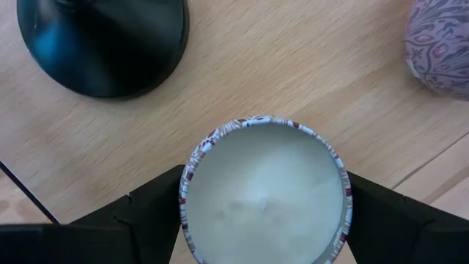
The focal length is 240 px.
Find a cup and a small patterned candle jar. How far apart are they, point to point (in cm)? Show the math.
Cup: pixel (266, 191), depth ≈ 8.6 cm
Small patterned candle jar: pixel (437, 28), depth ≈ 9.3 cm
Gap across the image ≈ 9.2 cm
Depth gap = 9.3 - 8.6 = 0.7 cm
Straight-line distance = sqrt(gap across the image^2 + depth gap^2) = sqrt(9.2^2 + 0.7^2) = 9.2 cm
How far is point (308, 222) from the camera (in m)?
0.087
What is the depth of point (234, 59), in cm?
11.1
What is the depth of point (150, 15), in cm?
9.5
